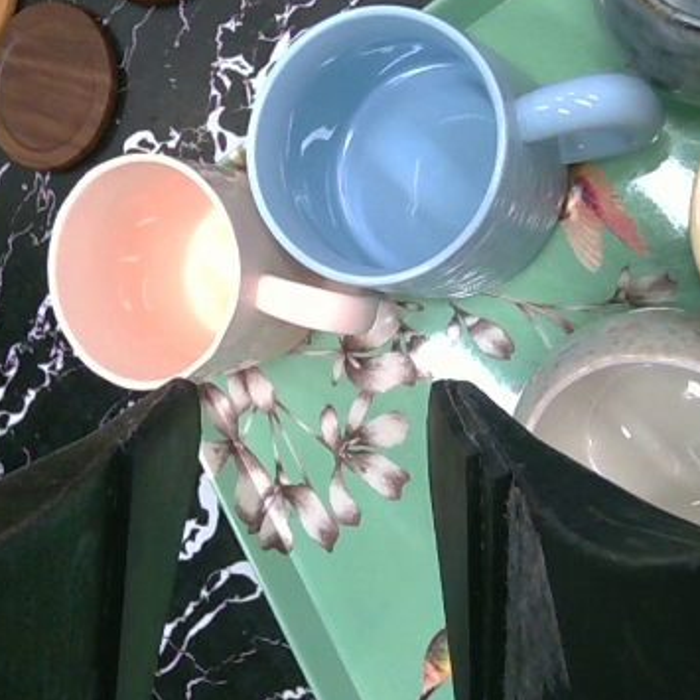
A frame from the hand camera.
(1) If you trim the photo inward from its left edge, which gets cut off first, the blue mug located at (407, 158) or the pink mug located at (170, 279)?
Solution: the pink mug
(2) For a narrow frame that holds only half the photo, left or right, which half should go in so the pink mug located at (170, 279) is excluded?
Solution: right
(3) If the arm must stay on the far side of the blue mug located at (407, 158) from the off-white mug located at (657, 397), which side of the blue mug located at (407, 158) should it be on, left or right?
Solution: left
